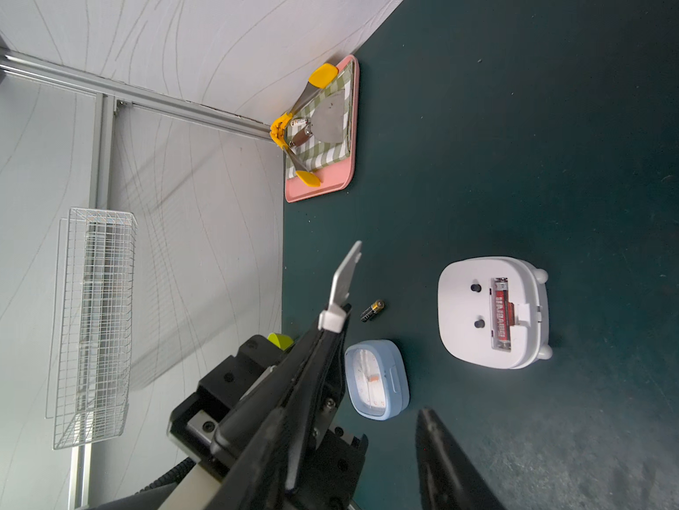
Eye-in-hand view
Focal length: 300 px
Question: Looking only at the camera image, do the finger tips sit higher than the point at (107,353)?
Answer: no

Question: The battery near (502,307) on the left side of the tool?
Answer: no

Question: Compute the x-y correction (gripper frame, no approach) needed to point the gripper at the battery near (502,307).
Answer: right: 131mm, then down: 54mm

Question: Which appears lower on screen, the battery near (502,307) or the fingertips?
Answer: the fingertips

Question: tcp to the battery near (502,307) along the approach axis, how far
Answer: 142mm

